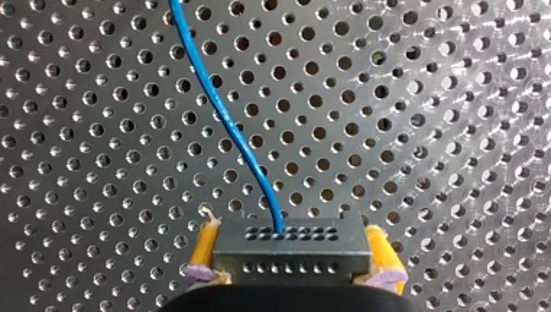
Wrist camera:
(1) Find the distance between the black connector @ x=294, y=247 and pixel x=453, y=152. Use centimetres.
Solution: 18.9 centimetres
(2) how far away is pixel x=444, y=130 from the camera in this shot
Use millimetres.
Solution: 258 millimetres
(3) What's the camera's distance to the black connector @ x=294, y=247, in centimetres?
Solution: 10.8 centimetres
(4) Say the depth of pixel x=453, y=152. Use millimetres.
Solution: 264 millimetres
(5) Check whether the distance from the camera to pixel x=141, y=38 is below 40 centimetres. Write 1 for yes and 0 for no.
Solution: 1
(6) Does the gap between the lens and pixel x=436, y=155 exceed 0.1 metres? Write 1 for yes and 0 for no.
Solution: 1
